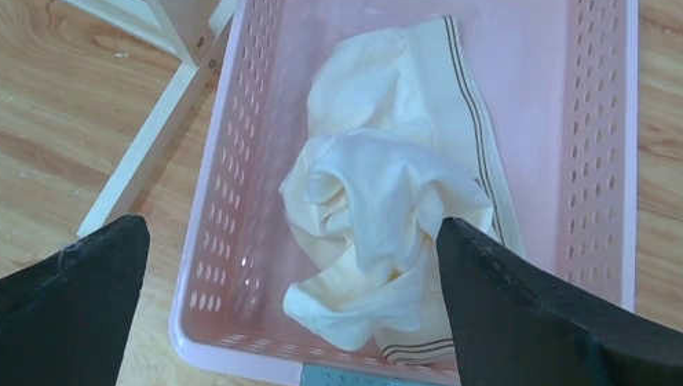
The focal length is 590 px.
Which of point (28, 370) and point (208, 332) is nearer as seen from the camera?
point (28, 370)

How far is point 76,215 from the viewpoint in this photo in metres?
0.371

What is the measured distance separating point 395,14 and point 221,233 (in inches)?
7.56

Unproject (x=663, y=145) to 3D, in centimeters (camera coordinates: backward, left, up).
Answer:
(-37.9, -20.2, 3.0)

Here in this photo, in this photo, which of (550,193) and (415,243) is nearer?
(415,243)

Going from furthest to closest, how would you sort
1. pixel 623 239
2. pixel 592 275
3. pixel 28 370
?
pixel 592 275, pixel 623 239, pixel 28 370

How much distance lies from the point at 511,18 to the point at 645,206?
146mm

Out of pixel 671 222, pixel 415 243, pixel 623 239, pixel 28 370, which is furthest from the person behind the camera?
pixel 671 222

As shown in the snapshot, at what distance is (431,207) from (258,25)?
6.15 inches

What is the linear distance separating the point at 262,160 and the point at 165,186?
64mm

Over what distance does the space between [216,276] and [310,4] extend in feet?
0.643

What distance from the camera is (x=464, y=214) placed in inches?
11.40

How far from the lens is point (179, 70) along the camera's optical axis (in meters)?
0.367

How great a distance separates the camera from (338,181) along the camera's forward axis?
24.9cm

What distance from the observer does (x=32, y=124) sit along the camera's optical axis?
38.4 centimetres

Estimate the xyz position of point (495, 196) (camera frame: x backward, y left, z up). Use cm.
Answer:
(-36.5, -9.3, -0.2)

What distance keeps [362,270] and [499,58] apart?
20.1cm

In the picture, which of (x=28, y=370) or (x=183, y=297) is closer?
(x=28, y=370)

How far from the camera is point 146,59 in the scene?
39.5 cm

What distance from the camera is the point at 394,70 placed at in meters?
0.377

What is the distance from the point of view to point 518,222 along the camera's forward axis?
1.197ft

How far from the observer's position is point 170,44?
1.219 feet

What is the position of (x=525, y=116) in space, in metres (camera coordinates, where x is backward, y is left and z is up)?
(-0.381, -0.117, 0.049)
